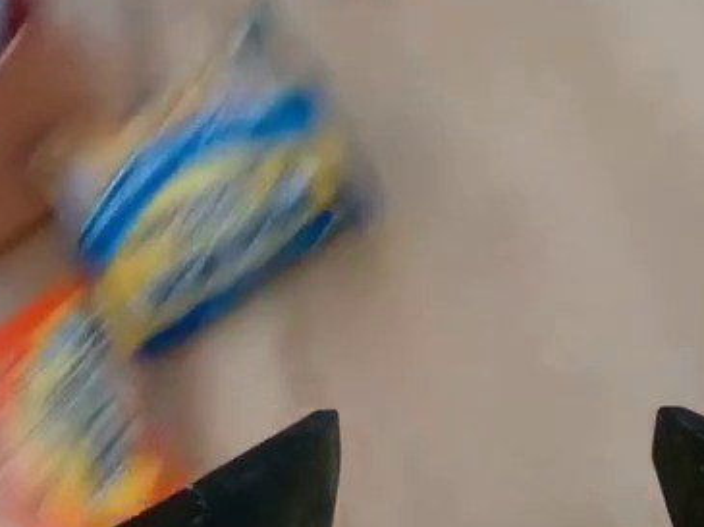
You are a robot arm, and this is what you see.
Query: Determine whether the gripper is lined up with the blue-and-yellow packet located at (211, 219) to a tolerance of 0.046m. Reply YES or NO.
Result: NO.
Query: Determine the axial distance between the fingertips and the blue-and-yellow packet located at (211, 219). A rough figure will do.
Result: 16cm.
